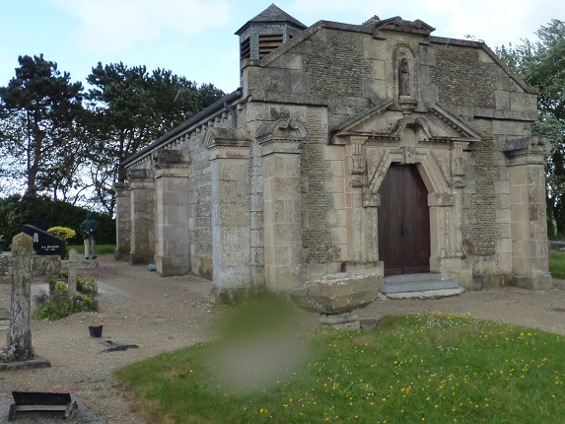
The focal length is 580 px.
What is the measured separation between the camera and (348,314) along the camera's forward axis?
9.45 metres

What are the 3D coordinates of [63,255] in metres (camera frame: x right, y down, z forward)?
(-7.25, 1.43, 19.54)

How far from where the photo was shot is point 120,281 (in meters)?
18.0

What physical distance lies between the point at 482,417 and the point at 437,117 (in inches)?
385

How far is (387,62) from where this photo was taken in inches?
534

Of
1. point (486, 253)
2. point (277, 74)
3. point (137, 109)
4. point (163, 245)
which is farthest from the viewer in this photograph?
point (137, 109)

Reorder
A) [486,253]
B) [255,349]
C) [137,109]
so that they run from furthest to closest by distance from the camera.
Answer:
[137,109] → [486,253] → [255,349]

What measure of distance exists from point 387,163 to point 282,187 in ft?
9.13

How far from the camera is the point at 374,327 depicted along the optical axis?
9.33 m

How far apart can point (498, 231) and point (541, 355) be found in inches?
340

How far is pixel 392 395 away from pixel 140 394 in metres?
2.77

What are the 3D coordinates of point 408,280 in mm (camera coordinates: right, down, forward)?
(2921, 1573, 13556)

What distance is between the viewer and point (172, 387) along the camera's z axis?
6.44m

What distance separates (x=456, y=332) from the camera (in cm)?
786

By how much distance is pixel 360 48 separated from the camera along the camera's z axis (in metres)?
13.3

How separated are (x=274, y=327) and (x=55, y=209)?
87.4ft

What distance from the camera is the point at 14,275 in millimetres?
8066

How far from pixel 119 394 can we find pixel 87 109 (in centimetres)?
3204

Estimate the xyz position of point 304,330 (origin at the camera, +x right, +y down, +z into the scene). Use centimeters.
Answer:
(32, 173, 864)

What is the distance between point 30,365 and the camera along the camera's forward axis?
782cm

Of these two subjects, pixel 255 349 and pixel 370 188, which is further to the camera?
pixel 370 188

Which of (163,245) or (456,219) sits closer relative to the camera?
(456,219)

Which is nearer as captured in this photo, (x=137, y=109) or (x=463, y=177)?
(x=463, y=177)
